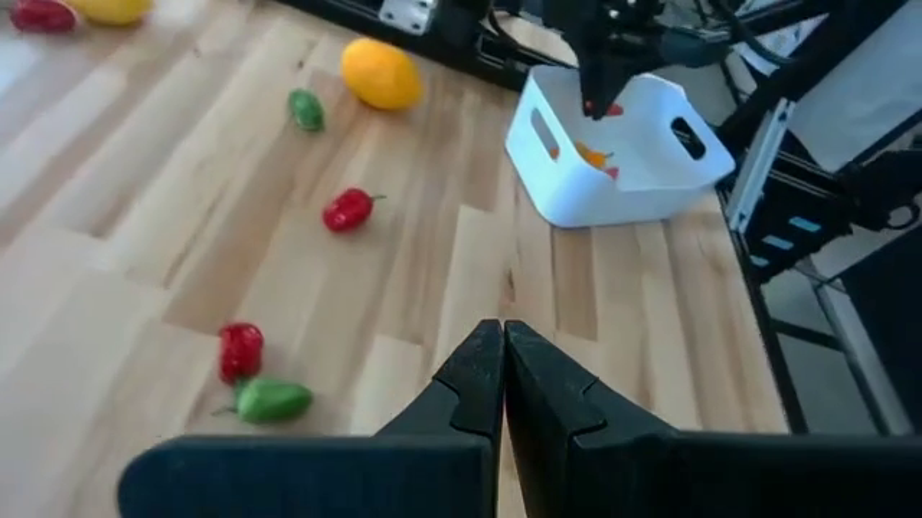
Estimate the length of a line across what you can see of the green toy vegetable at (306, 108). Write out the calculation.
Physical span ≈ 3.8 cm
Opposite edges: (298, 90), (316, 131)
Span in the image = √((316 - 298)² + (131 - 90)²) = 45 px
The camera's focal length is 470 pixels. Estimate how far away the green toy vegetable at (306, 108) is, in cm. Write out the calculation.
Depth = focal length × physical span / span in the image = 470 × 3.8 / 45 = 39.7 cm
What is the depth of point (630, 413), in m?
0.063
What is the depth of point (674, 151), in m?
0.507
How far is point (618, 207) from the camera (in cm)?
42.1
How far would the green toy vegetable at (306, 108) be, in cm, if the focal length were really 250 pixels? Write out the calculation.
Depth = focal length × physical span / span in the image = 250 × 3.8 / 45 = 21.1 cm
